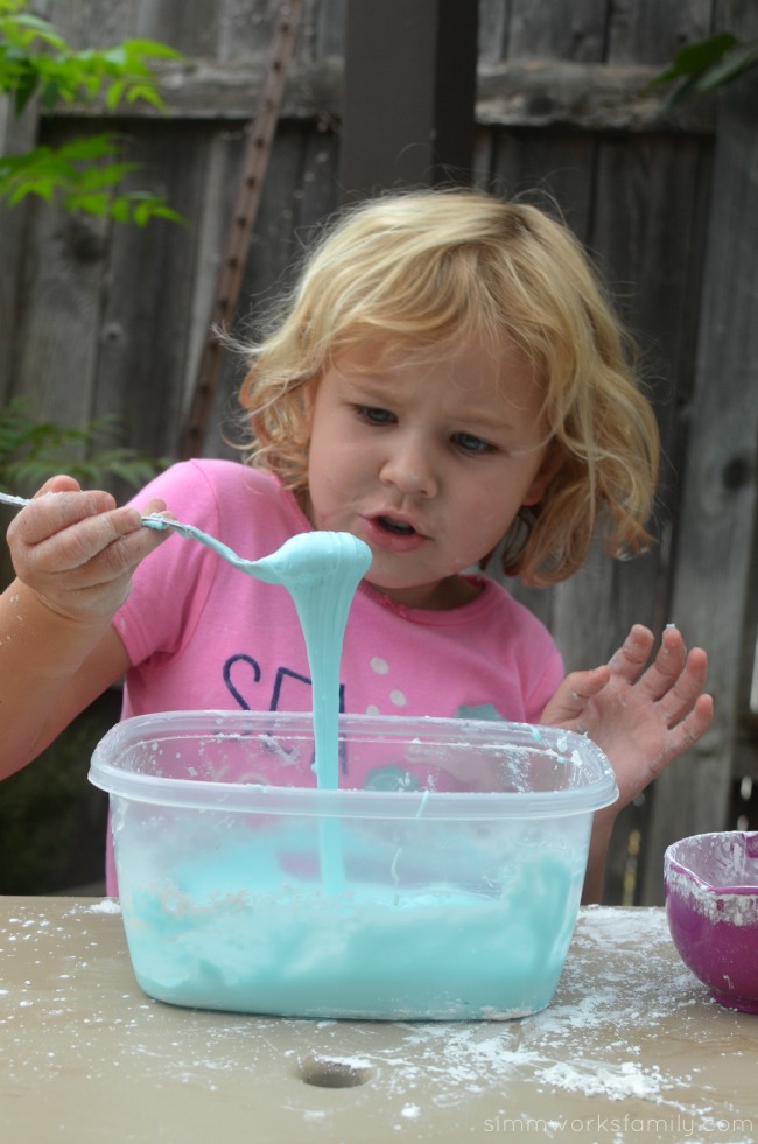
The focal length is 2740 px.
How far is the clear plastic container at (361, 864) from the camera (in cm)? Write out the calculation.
Opposite edges: (89, 775), (617, 794)
Physical size ≈ 29.2 cm
Size in the image = sqrt((617 - 89)^2 + (794 - 775)^2) = 528 px
Depth = focal length * physical size / size in the image = 2740 * 29.2 / 528 = 151.5 cm
